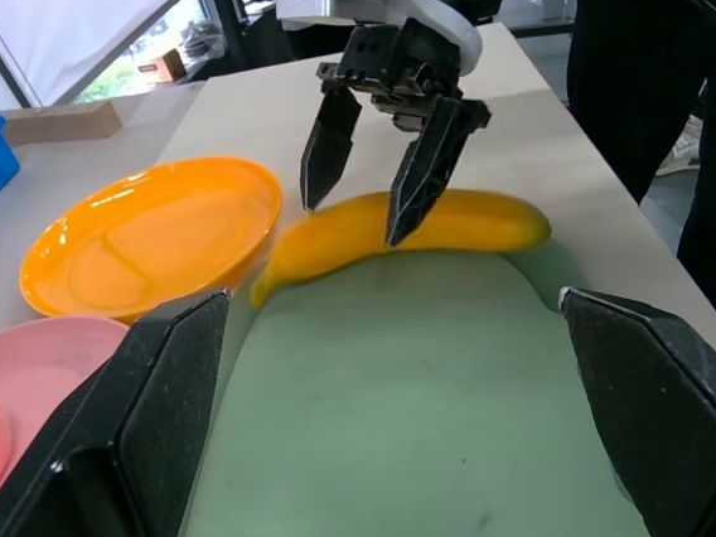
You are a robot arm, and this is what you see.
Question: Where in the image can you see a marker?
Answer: marker not found

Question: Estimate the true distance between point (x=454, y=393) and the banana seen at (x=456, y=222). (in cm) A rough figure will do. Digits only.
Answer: 10

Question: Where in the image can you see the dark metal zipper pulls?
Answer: can't see any dark metal zipper pulls

